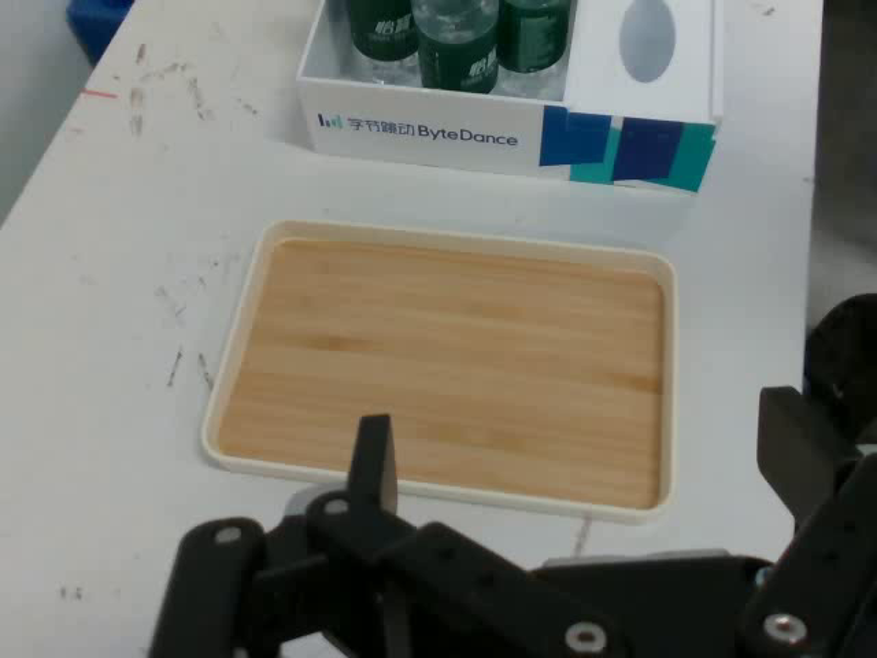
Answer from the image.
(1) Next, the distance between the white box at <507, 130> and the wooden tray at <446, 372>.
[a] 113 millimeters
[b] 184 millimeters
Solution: b
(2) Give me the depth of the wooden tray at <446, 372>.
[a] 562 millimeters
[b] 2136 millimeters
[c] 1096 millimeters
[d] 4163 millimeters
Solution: a
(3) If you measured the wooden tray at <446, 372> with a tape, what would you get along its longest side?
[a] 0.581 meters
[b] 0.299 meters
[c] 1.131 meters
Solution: b
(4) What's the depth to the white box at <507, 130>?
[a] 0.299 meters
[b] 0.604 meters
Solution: b
